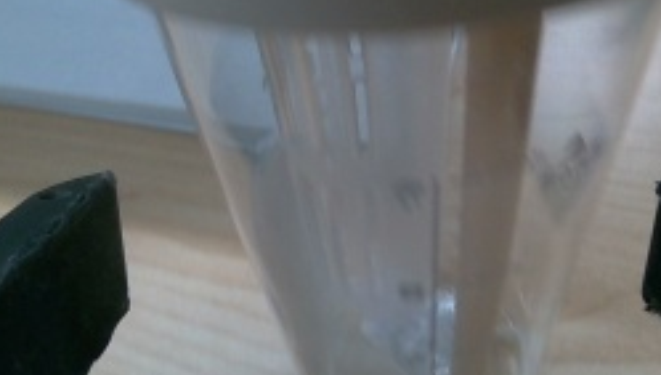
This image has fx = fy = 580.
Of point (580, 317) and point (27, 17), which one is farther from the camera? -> Point (27, 17).
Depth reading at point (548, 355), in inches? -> 7.0 in from the camera.
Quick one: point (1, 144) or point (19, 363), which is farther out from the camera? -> Looks like point (1, 144).
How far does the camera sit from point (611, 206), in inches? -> Maybe 8.2 in.
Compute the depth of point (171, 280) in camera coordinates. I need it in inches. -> Approximately 8.4 in.
